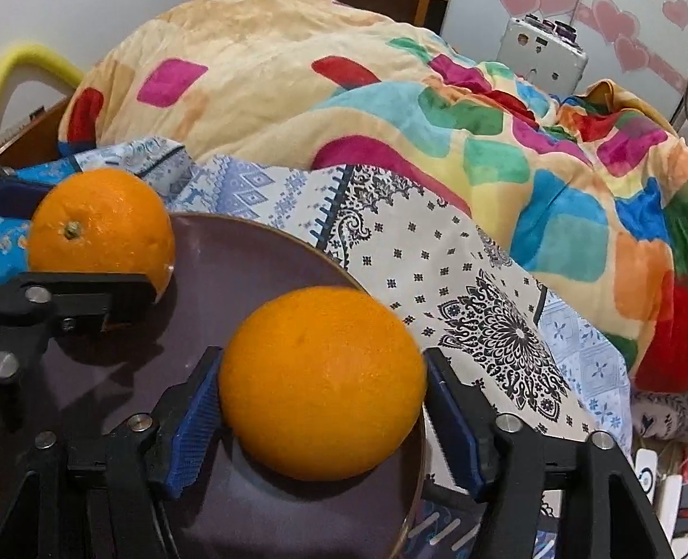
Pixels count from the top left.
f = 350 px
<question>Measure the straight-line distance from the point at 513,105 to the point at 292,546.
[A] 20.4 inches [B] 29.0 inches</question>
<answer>B</answer>
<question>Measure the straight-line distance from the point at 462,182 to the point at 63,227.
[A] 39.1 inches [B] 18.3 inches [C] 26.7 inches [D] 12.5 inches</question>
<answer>D</answer>
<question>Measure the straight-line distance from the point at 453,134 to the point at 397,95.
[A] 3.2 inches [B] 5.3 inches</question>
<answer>A</answer>
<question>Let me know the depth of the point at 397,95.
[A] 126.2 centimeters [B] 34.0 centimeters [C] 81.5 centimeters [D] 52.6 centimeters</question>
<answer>B</answer>
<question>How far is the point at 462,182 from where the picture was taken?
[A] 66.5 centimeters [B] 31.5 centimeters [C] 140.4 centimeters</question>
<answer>B</answer>
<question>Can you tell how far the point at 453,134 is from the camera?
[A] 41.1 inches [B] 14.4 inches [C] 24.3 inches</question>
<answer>B</answer>
